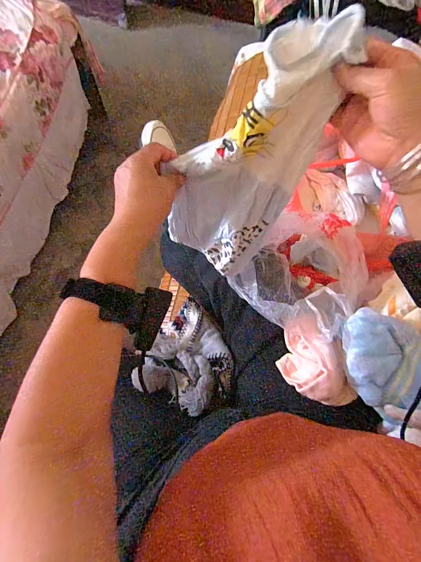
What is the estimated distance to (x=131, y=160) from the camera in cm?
32.5

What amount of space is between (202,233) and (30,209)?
1001mm

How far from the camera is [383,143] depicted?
27.3 cm

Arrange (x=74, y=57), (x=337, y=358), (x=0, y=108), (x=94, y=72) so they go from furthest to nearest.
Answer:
(x=94, y=72)
(x=74, y=57)
(x=0, y=108)
(x=337, y=358)

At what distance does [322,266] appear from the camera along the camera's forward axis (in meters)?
0.56

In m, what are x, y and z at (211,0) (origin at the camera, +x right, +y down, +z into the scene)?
(0.005, -1.832, 1.926)

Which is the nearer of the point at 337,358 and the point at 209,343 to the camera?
the point at 337,358

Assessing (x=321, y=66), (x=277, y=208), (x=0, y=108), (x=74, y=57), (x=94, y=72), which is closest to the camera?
(x=321, y=66)

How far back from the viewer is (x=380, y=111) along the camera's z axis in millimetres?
260

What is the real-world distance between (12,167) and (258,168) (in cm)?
101.5

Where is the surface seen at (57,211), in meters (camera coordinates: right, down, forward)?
(-0.679, -0.307, 1.306)

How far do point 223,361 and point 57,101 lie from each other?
1.20m

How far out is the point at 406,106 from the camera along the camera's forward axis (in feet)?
0.81

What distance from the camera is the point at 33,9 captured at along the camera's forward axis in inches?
41.75

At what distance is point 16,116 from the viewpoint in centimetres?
98.2

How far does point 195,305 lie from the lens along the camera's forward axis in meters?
0.63

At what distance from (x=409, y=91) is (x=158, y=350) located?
20.55 inches

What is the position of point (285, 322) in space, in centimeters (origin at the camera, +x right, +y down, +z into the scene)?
(11.8, 6.5, 46.3)

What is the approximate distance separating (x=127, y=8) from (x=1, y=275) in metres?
1.99

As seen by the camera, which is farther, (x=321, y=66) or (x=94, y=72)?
(x=94, y=72)

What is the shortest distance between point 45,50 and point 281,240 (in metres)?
1.15

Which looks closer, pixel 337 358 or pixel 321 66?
pixel 321 66

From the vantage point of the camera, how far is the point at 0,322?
1083 millimetres
